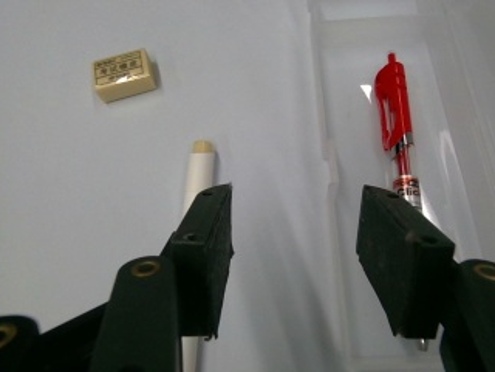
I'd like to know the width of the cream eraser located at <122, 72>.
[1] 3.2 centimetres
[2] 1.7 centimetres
1
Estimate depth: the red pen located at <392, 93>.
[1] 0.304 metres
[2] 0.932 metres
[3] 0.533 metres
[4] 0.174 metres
4
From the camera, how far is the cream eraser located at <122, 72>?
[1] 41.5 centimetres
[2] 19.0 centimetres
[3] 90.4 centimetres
2
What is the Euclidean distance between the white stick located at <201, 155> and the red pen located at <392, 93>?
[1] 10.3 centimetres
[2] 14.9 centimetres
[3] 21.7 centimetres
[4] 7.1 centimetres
1
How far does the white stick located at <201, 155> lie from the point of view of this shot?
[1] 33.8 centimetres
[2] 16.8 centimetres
2
